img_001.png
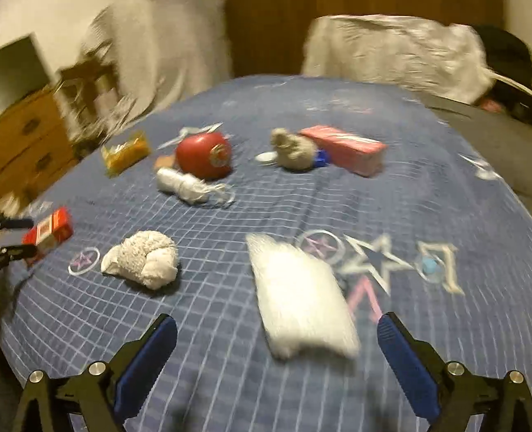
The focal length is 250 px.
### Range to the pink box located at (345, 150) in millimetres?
Depth: 320mm.

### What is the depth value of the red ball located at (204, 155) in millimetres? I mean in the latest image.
Roughly 316mm from the viewpoint.

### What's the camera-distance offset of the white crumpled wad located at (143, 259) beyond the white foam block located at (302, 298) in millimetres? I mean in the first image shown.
34mm.

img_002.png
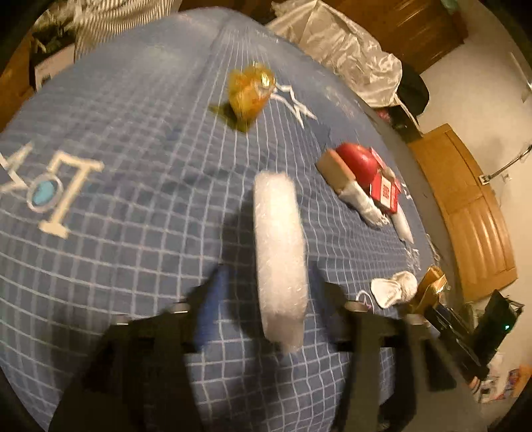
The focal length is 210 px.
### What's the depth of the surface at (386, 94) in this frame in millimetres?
Its depth is about 1244mm.

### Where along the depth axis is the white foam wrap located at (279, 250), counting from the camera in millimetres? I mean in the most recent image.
Looks like 100mm.

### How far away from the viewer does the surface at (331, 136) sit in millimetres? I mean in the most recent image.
353mm, roughly.

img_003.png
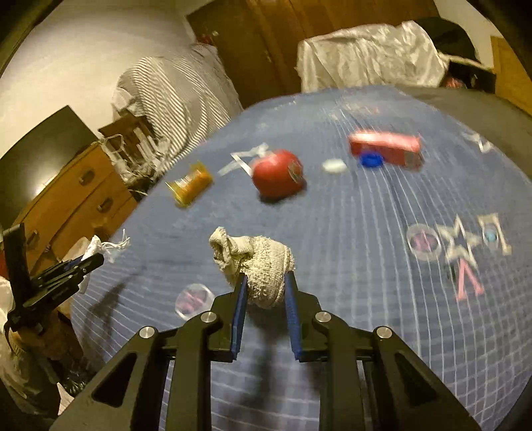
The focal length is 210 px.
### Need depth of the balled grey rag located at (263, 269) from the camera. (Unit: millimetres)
Somewhere near 123mm.

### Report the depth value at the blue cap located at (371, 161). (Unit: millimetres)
276mm, roughly.

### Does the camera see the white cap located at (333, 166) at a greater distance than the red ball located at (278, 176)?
Yes

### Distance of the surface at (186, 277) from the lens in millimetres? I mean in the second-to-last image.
It's about 109mm away.

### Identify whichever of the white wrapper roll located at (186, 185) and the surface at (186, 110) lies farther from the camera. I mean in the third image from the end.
The surface at (186, 110) sits farther back.

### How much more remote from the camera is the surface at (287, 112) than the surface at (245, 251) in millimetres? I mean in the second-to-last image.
The surface at (287, 112) sits 145mm further back.

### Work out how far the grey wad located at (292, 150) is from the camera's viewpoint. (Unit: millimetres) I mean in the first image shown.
The depth is 309mm.

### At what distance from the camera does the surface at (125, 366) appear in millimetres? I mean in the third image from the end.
Roughly 61mm from the viewpoint.

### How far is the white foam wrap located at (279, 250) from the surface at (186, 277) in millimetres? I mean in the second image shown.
Around 57mm, point to point.

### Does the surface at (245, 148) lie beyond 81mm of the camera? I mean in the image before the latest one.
Yes

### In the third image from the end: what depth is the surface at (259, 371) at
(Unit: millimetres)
Roughly 134mm.

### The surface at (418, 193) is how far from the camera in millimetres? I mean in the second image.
Roughly 790mm.

